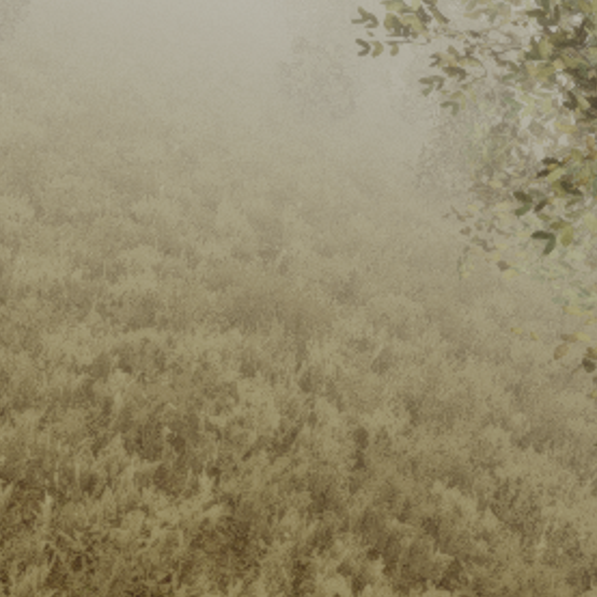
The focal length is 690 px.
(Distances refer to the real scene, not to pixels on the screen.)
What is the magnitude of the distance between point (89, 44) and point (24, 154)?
30.7 ft

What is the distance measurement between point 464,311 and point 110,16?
1850cm

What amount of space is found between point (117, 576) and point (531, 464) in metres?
3.74

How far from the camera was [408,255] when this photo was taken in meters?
10.2

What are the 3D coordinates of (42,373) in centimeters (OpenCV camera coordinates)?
(-185, 49, 529)

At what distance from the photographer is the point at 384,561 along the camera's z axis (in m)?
5.33

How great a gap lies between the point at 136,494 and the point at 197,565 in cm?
60

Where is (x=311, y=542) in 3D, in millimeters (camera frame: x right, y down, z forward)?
(106, 1585, 5089)

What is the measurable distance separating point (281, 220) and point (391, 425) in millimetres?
3981

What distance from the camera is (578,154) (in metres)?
3.79

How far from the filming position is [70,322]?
643 centimetres

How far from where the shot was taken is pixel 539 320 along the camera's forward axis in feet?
32.5

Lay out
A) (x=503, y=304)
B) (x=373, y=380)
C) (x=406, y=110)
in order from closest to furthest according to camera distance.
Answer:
1. (x=373, y=380)
2. (x=503, y=304)
3. (x=406, y=110)

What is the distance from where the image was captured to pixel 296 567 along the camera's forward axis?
5.06 m

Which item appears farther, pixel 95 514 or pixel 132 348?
pixel 132 348

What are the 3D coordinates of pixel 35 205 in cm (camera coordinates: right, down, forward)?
(-313, -118, 834)

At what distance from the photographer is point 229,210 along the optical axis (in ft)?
30.2

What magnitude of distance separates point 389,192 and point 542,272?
6783 mm

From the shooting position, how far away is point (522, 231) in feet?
22.6

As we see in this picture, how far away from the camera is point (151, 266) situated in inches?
310

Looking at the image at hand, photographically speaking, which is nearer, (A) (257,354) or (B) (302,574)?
(B) (302,574)

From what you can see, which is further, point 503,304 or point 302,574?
point 503,304

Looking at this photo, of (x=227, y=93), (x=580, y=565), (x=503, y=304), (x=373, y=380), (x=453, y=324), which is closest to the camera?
(x=580, y=565)
